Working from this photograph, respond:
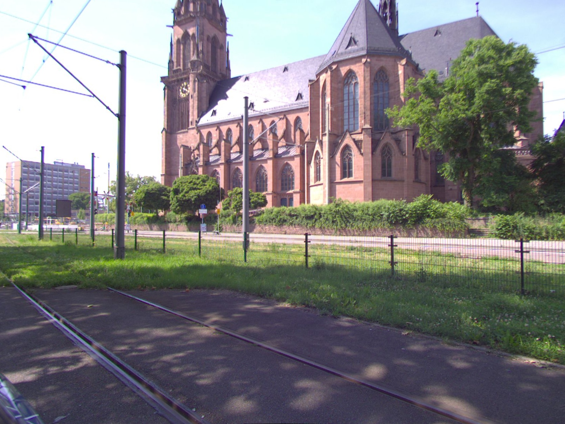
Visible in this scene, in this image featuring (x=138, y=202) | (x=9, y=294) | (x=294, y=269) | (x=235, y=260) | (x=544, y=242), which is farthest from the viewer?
(x=138, y=202)

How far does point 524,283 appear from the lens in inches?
299

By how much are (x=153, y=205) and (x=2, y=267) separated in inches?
1797

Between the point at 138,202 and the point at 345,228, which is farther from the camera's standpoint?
the point at 138,202

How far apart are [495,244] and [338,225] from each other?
13.8m

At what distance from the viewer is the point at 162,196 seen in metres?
57.4

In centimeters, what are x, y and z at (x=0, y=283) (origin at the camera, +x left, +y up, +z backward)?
(666, -163, -832)

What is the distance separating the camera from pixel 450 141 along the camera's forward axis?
1206 inches

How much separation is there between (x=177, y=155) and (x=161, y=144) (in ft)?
14.5

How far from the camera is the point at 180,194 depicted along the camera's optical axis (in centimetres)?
4825

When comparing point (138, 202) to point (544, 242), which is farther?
point (138, 202)

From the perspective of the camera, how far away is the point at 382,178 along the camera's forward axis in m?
40.2

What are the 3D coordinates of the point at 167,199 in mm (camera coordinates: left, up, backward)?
(18761, 1960, -57583)

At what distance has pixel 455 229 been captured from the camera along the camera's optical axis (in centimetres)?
2836

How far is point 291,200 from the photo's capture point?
57219mm

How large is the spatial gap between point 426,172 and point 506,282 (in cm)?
3803

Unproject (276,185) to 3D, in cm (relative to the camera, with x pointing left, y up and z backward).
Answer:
(103, 426, -5825)

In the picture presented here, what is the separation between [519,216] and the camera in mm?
27757

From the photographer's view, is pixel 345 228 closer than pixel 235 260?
No

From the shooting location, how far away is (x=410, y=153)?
4032 centimetres

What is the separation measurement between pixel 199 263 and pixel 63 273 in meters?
3.97

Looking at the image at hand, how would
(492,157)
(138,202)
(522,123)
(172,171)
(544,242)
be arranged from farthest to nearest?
(172,171)
(138,202)
(492,157)
(522,123)
(544,242)

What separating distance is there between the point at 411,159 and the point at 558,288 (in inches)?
1380
